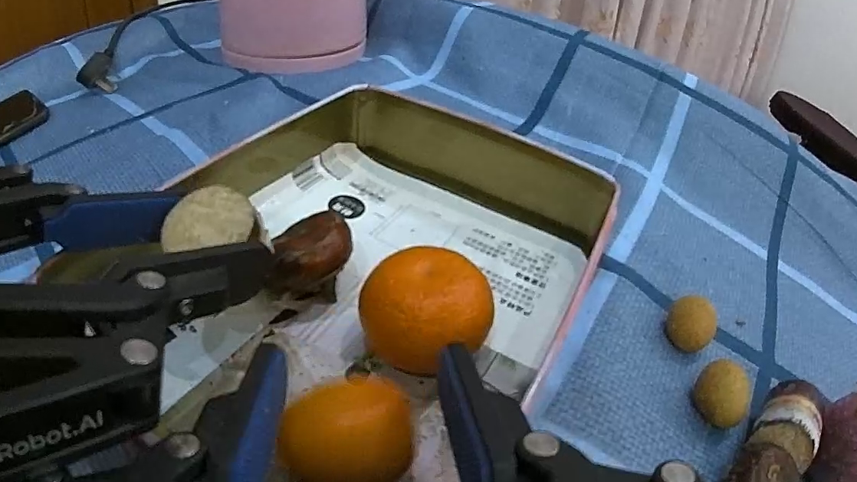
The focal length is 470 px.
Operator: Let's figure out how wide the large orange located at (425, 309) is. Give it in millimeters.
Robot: 46 millimeters
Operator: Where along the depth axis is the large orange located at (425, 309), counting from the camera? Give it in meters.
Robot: 0.147 meters
